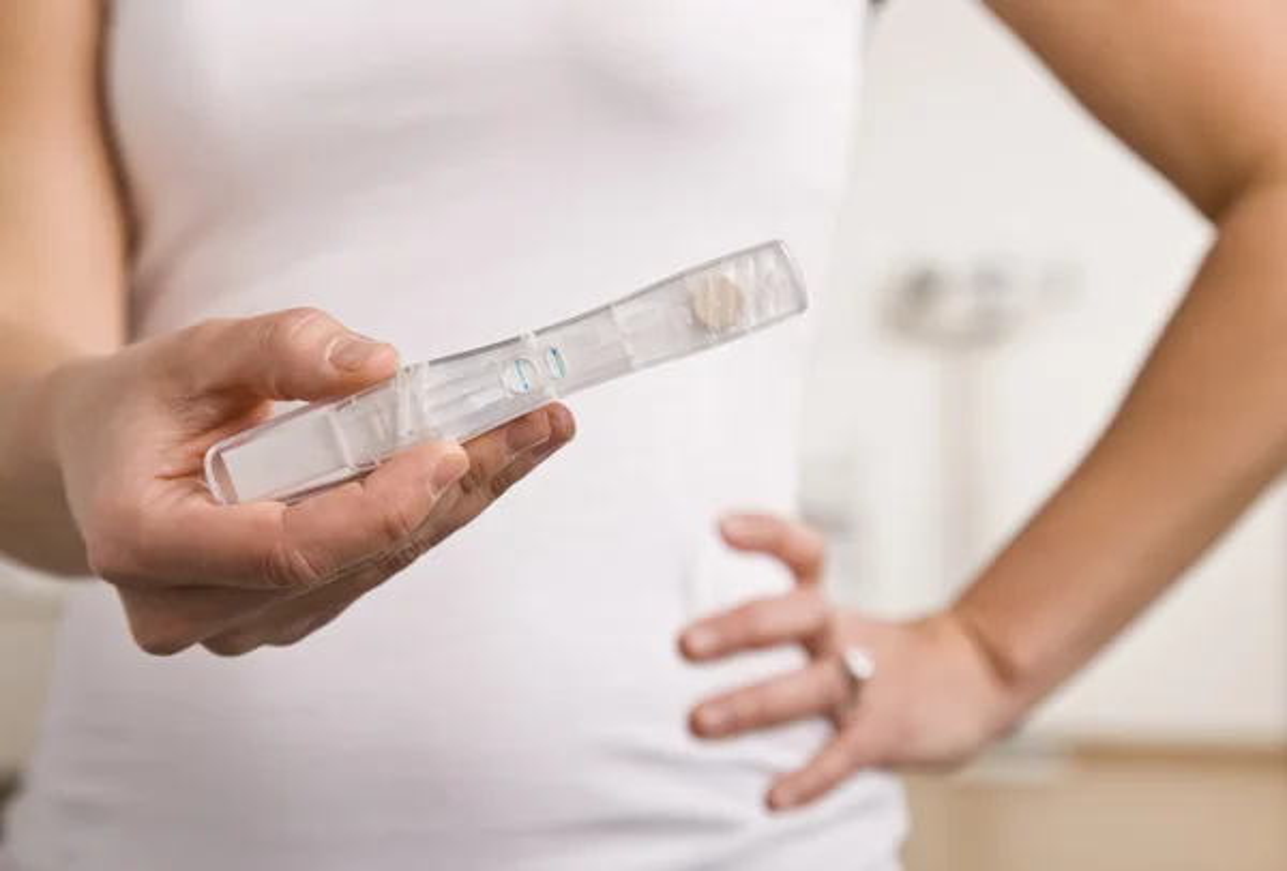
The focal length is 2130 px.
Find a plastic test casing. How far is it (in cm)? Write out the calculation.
Location: (507, 376)
Endpoints: (211, 483), (799, 273)
Apparent size = √((799 − 211)² + (483 − 273)²) = 624 px
True size ≈ 14.0 cm
Depth = focal length × true size / apparent size = 2130 × 14.0 / 624 = 47.8 cm
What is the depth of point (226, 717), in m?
0.621
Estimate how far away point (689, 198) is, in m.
0.663
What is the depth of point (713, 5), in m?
0.663
